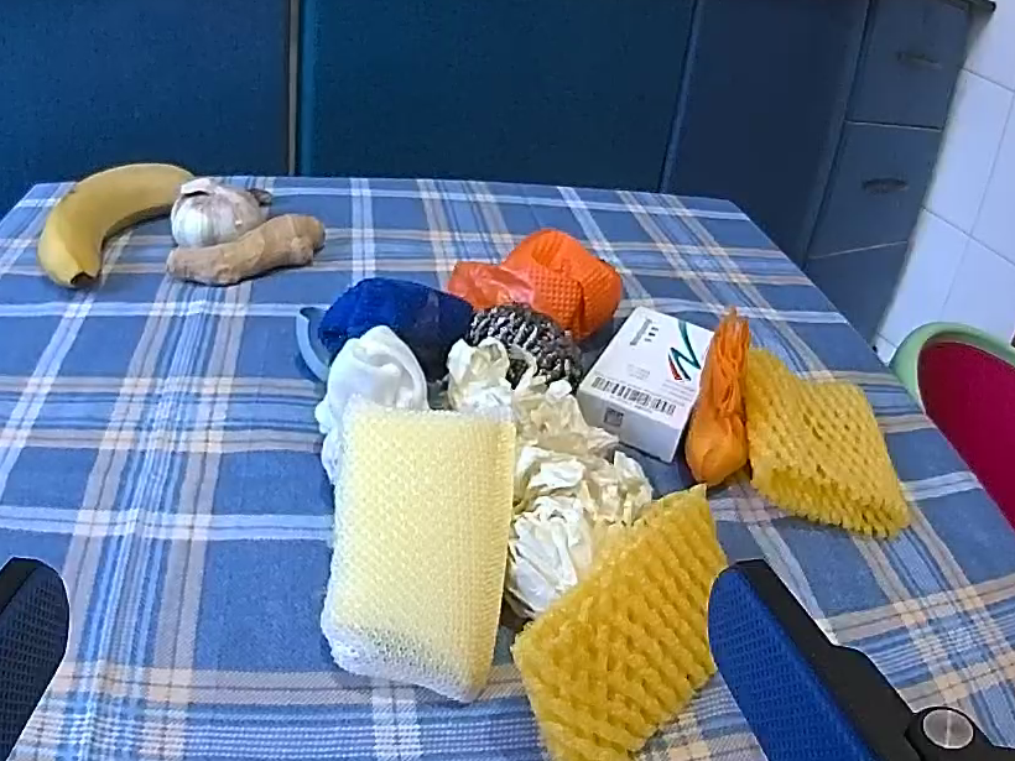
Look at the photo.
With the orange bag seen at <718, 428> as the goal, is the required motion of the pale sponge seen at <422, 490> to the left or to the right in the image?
right

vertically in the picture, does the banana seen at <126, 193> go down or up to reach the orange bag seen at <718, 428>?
down

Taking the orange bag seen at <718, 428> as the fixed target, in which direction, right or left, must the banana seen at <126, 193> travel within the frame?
right

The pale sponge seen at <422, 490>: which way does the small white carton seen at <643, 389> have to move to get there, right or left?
left

